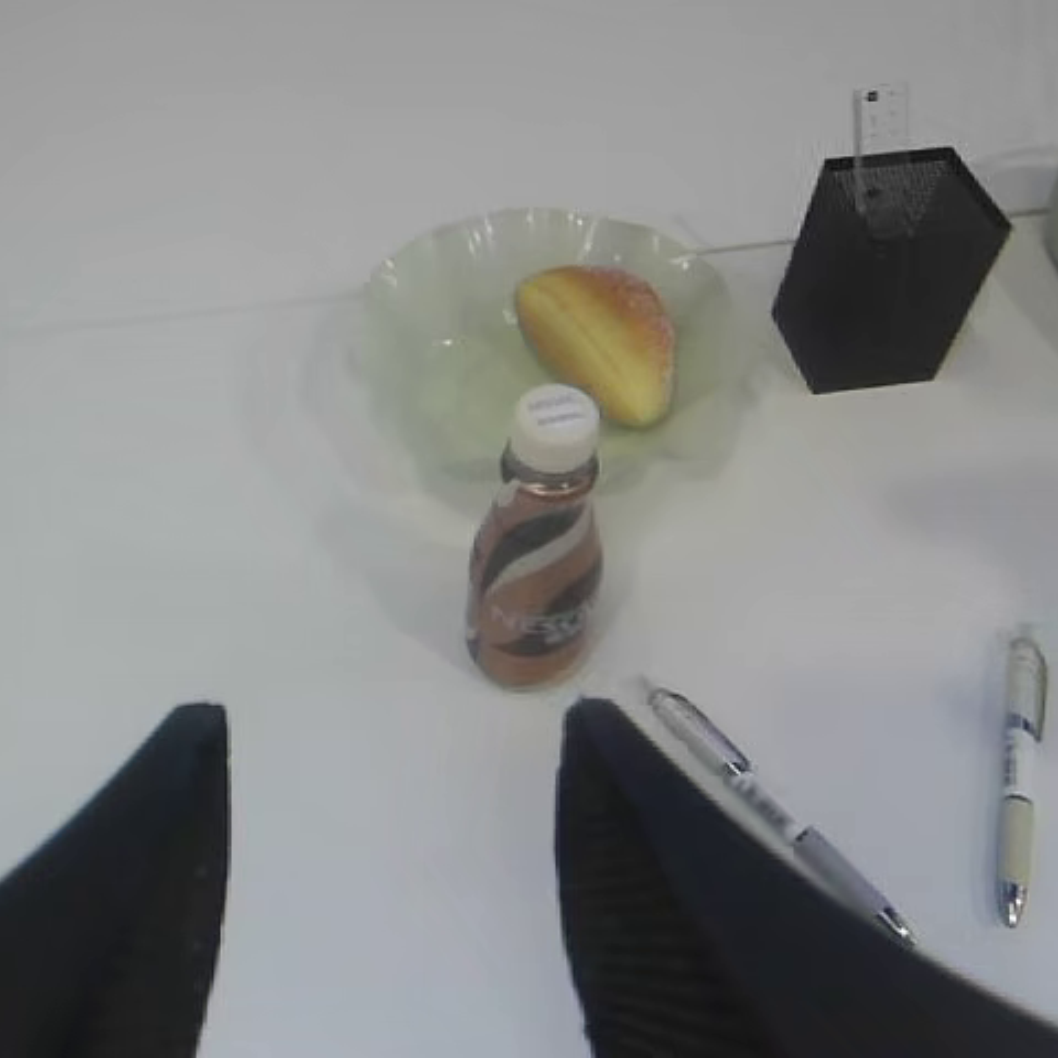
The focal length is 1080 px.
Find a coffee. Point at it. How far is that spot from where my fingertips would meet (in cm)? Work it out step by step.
Where the fingertips would meet: at (392, 779), depth ≈ 12.0 cm
Coffee: at (541, 565), depth ≈ 42.9 cm
Forward = object depth − fingertip depth = 42.9 − 12.0 = 30.9 cm
Right of the fingertips ≈ 6.5 cm
Down from the fingertips ≈ -0.3 cm
Distance = √(forward² + right² + down²) = √(30.9² + 6.5² + (-0.3)²) = 31.6 cm
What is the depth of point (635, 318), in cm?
57.1
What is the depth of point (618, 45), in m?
0.850
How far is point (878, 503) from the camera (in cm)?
56.1
